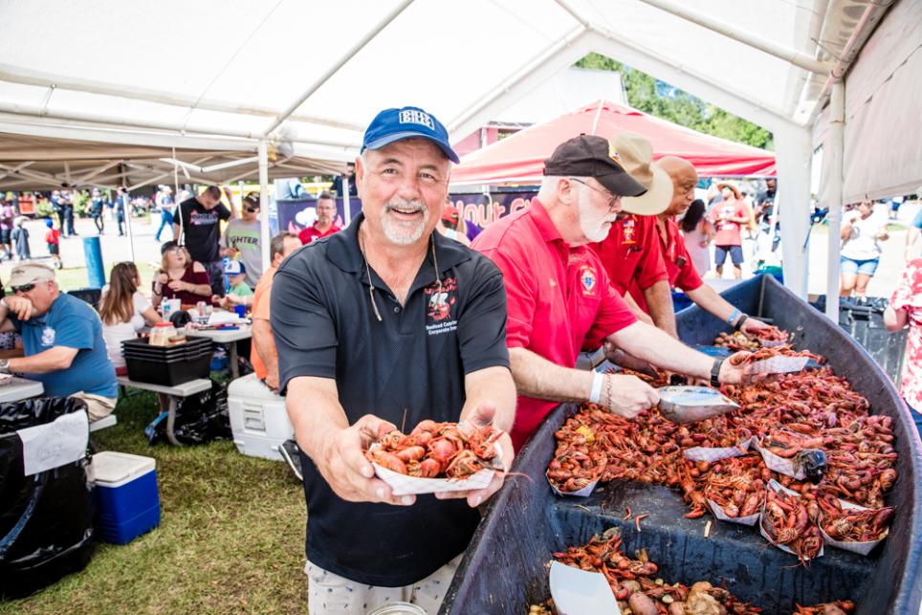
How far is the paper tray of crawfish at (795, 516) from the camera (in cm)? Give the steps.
Endpoints: (762, 505), (824, 544)
Actual size ~ 27.5 cm
Apparent size = sqrt((824 - 762)**2 + (544 - 505)**2) = 73 px
Focal length ~ 560 px
Distance from the camera = focal length * actual size / apparent size = 560 * 27.5 / 73 = 211.0 cm
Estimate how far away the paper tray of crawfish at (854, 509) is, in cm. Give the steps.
Endpoints: (821, 529), (881, 541)
Actual size ~ 23.0 cm
Apparent size = sqrt((881 - 821)**2 + (541 - 529)**2) = 61 px
Distance from the camera = focal length * actual size / apparent size = 560 * 23.0 / 61 = 211.1 cm
